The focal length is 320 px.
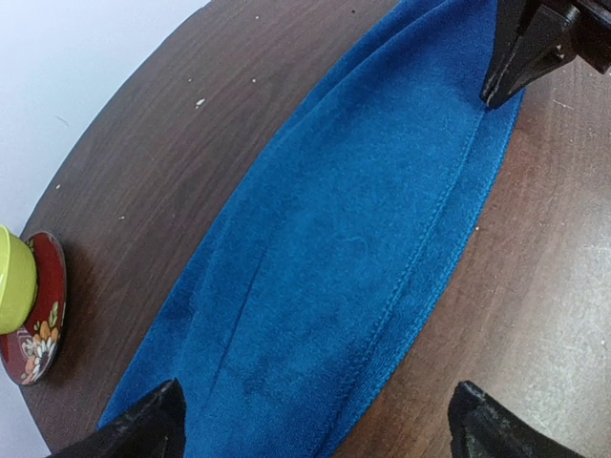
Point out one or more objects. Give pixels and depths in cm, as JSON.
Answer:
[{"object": "red patterned saucer", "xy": [38, 310], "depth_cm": 23.1}]

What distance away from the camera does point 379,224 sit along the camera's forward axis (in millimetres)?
181

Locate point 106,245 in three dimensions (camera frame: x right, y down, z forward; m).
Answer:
(-0.180, 0.006, 0.239)

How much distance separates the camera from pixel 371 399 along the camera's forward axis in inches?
5.96

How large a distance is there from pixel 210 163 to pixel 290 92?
0.285 feet

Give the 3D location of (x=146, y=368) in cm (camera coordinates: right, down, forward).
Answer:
(-10.8, 8.4, 17.8)

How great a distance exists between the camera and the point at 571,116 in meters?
0.176

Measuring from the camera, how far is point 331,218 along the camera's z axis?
188 mm

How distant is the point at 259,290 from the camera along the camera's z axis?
0.595 ft

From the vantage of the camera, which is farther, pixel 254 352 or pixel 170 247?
pixel 170 247

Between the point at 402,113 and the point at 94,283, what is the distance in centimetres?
27.8

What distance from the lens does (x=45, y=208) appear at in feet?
0.966

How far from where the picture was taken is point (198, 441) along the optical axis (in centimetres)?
15.4

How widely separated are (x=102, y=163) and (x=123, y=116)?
63 mm

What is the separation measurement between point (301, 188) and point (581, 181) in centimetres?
19.0

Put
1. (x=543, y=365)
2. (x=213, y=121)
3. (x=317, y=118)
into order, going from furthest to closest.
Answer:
(x=213, y=121) > (x=317, y=118) > (x=543, y=365)

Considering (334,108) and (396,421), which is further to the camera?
(334,108)

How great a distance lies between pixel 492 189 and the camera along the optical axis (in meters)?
0.175
